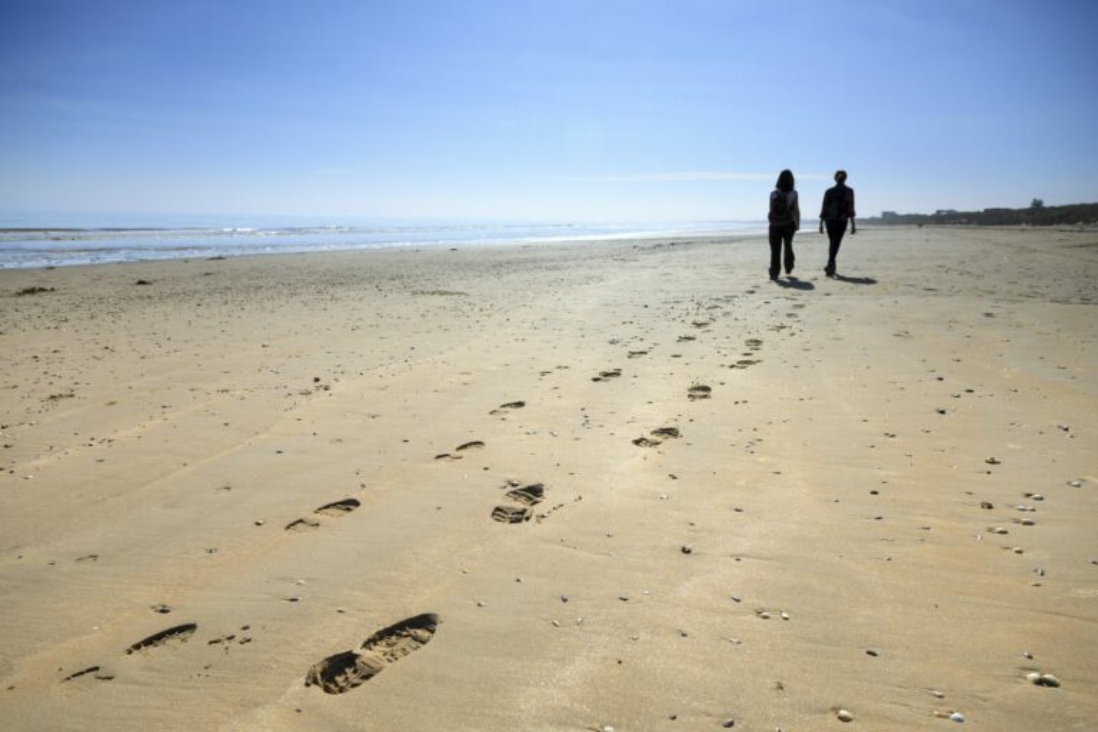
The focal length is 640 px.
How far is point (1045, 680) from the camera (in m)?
1.579
